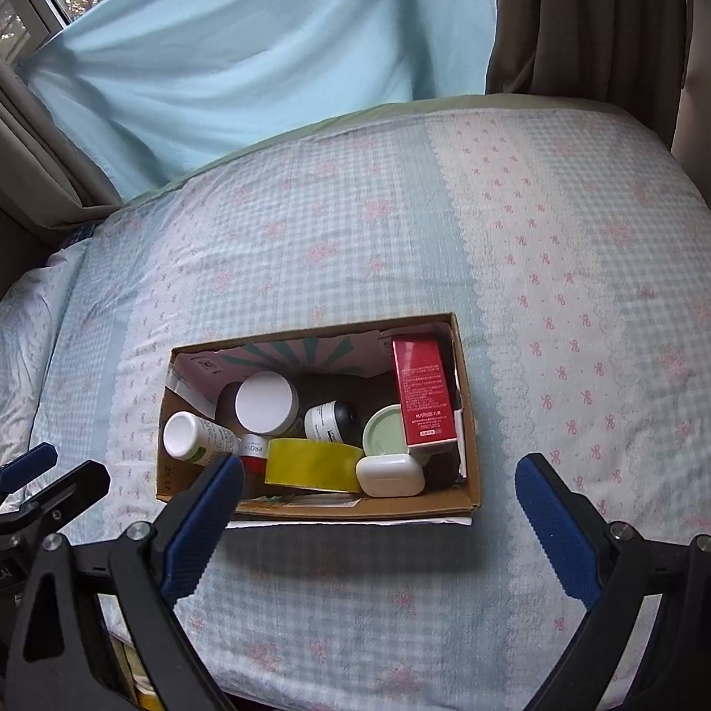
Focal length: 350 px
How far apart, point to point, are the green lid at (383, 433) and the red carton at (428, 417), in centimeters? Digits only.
6.4
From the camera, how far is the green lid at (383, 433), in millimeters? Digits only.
334
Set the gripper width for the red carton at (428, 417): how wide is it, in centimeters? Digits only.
4.2
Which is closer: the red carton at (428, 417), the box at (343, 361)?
red carton
